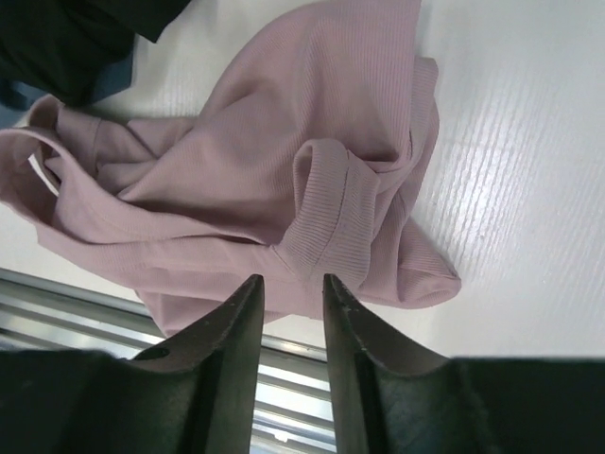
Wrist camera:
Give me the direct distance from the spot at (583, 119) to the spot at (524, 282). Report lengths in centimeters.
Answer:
10.5
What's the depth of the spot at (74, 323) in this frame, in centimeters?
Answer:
35.2
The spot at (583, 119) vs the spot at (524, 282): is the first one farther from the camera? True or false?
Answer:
false
